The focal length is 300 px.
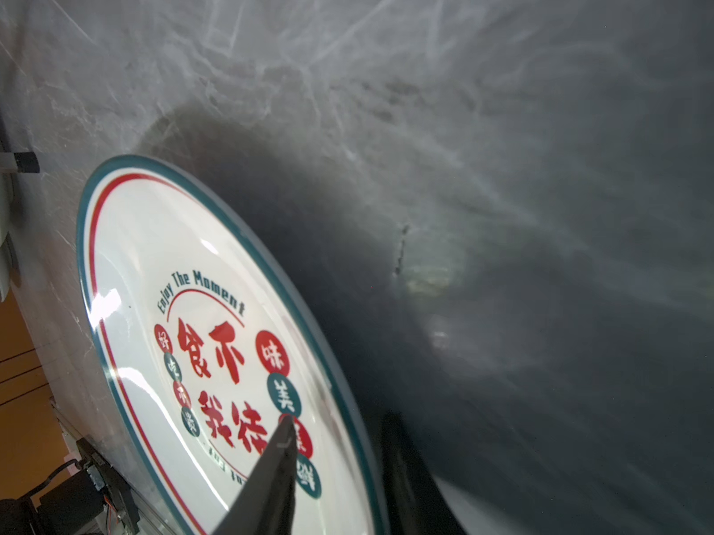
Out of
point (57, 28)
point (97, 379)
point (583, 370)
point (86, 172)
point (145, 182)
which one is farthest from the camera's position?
point (97, 379)

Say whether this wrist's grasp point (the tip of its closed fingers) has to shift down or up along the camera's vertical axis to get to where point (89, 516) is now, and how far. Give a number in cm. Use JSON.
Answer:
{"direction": "down", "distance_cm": 26.4}

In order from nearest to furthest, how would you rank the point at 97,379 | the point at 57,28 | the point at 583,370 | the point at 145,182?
1. the point at 583,370
2. the point at 145,182
3. the point at 57,28
4. the point at 97,379

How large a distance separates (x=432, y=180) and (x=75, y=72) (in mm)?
208

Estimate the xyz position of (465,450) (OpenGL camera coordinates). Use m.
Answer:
(0.029, -0.047, -0.085)

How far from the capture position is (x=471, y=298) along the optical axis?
2.89 inches

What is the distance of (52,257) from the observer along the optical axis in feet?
0.93

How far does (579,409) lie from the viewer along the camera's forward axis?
0.221ft

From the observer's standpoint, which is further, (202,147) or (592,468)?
(202,147)

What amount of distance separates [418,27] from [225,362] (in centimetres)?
13.0

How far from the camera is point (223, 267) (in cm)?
10.5

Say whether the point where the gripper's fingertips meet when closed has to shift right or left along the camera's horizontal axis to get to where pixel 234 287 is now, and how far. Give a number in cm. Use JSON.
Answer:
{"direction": "left", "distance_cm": 3.8}

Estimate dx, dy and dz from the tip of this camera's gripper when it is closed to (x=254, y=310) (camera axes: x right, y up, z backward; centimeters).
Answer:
(-2.9, 3.4, -0.9)

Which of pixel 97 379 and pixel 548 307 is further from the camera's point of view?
pixel 97 379

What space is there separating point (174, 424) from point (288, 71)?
19.4 centimetres

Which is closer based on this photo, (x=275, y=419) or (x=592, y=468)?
(x=592, y=468)

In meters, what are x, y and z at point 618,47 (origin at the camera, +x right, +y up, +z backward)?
(0.042, 0.033, -0.050)

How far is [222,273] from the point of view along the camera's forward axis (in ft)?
0.35

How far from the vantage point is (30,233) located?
1.027 feet

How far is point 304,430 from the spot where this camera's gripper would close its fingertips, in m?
0.02

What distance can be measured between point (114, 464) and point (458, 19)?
21.28 inches

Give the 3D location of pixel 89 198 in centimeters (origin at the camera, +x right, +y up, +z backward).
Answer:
(-12.0, 2.9, -12.7)

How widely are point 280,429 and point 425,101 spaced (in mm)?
88

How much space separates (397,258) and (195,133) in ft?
0.30

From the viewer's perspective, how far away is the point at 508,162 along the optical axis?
6.2 centimetres

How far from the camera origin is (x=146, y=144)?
0.438 feet

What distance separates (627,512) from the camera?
0.223 feet
